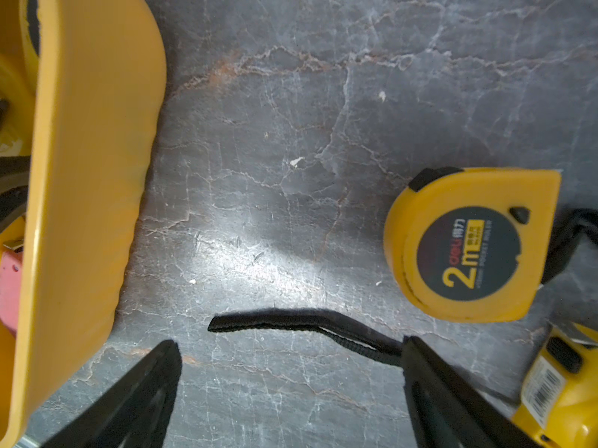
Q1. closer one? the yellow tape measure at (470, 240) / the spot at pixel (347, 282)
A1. The yellow tape measure at (470, 240) is nearer.

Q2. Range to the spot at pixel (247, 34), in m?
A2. Depth: 0.12 metres.

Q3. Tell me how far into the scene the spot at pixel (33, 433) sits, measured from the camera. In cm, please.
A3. Roughly 23 centimetres from the viewpoint.

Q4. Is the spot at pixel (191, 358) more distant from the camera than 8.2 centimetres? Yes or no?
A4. Yes.

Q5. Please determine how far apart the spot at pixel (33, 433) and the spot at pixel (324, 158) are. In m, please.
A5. Somewhere around 0.35 metres.

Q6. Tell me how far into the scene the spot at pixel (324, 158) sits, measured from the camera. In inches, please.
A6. The camera is 5 inches from the spot at pixel (324, 158).

